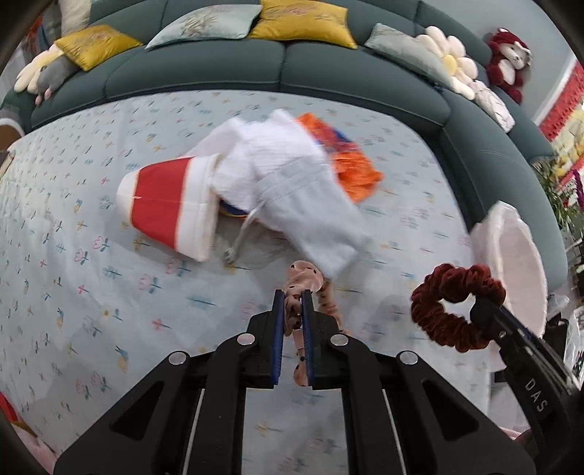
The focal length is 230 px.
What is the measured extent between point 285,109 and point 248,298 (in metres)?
0.277

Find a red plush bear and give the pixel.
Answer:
(509, 59)

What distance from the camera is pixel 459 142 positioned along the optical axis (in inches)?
24.31

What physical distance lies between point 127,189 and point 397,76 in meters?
0.915

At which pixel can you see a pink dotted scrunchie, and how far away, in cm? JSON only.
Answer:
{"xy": [304, 277], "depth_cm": 13.8}

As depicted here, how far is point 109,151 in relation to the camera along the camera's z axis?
0.725 ft

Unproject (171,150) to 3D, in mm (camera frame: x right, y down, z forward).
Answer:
(-151, -108, 234)

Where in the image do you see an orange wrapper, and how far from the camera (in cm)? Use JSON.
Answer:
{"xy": [350, 164], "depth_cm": 23.1}

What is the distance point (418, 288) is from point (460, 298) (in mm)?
40

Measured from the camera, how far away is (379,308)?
0.183 m

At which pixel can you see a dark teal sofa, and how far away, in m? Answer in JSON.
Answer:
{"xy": [277, 69], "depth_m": 0.586}

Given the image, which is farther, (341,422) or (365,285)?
(365,285)

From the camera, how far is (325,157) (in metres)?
0.208

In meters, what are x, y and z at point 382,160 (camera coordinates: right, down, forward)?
(0.123, -0.106, 0.279)

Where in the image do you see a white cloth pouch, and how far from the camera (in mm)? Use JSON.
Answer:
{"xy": [288, 179], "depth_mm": 182}

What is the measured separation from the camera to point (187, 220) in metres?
0.154

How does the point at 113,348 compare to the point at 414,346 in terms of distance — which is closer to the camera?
the point at 113,348

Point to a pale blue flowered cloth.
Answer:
[91,255]

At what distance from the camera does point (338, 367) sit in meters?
0.065

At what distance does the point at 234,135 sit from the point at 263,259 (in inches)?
4.27

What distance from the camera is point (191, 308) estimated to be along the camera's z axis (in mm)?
160

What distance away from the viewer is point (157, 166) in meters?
0.155

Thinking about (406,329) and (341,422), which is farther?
(406,329)
